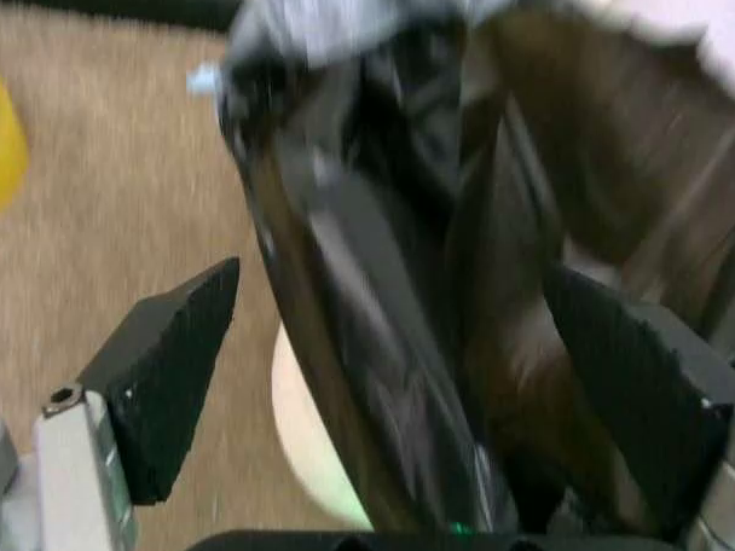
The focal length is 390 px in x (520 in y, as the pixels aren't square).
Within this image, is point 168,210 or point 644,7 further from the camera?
point 644,7

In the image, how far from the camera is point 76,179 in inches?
15.14

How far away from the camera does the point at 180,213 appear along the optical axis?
418 mm

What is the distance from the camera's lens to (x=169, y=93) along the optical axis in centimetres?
45.4

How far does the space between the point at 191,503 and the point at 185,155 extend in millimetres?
276

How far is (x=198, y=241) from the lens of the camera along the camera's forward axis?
41.7cm

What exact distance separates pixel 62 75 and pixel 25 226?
0.14 metres

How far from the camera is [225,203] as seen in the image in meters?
0.44

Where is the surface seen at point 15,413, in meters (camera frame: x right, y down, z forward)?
(-0.289, 0.085, 0.314)

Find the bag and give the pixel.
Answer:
(383, 271)

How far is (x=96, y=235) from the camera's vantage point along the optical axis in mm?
377

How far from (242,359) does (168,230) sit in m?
0.13

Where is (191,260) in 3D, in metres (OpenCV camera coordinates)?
(-0.185, -0.012, 0.408)

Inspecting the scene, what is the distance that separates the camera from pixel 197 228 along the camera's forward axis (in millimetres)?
421

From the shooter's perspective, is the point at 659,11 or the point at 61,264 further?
the point at 659,11

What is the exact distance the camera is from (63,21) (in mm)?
421

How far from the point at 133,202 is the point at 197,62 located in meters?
0.17
